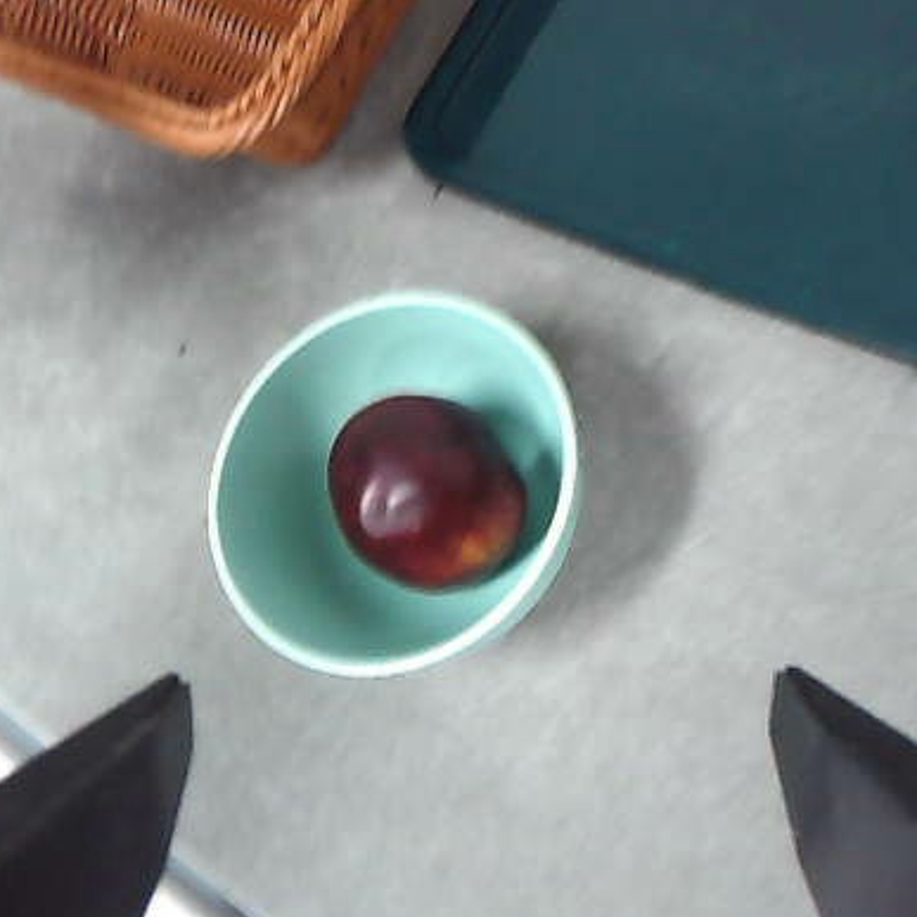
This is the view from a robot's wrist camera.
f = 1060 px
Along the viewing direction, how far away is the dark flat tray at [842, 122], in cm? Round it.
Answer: 36cm
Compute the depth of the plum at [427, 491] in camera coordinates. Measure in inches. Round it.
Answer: 12in
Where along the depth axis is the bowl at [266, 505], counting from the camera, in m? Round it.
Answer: 0.36m
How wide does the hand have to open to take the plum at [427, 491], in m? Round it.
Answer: 0.05m
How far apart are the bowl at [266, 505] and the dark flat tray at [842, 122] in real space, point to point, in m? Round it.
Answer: 0.23m
